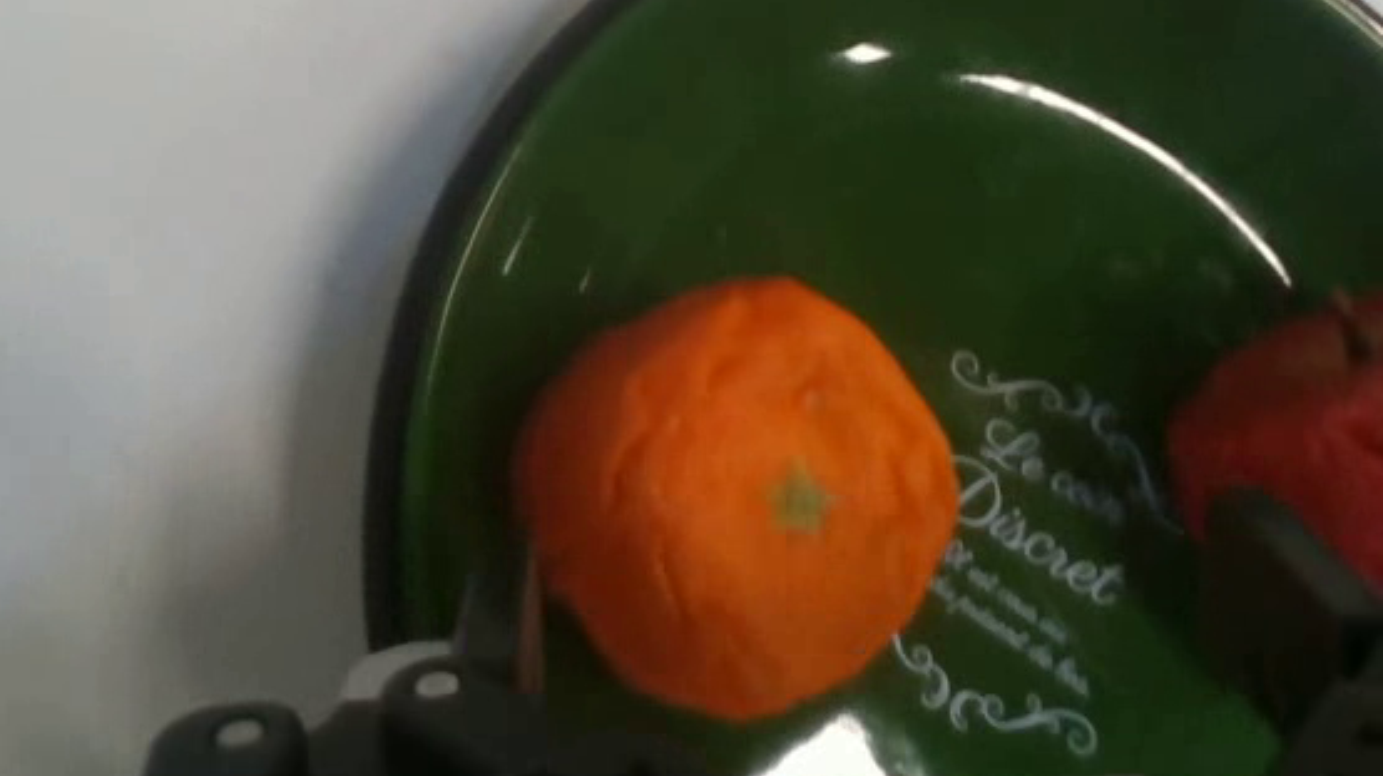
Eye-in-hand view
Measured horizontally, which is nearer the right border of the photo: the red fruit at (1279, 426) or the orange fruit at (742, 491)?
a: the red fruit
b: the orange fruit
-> a
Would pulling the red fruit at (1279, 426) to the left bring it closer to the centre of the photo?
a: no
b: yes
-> b
